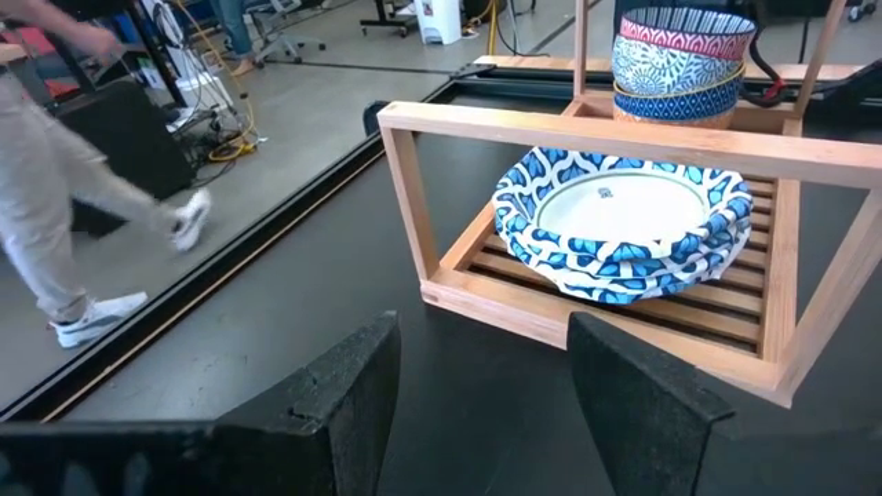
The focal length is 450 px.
remaining stroke from the jaw tips to the blue bowl seen at 711,101: 33.8 cm
horizontal and vertical fingertip correction for the blue bowl seen at 711,101: right by 23.6 cm; up by 4.7 cm
